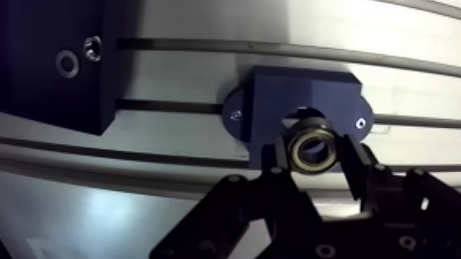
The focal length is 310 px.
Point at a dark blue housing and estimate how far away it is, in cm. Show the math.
Location: (272, 108)
Edges: (224, 126), (361, 88)
Size in the image = sqrt((361 - 224)^2 + (126 - 88)^2) = 142 px
Actual size ≈ 10.5 cm
Distance from the camera = focal length * actual size / size in the image = 310 * 10.5 / 142 = 22.9 cm
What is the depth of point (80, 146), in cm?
25.6
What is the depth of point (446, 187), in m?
0.116
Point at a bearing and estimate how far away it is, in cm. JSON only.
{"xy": [313, 148], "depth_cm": 18.0}
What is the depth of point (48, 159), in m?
0.260
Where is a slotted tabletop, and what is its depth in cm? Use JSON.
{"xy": [453, 83], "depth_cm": 23.3}
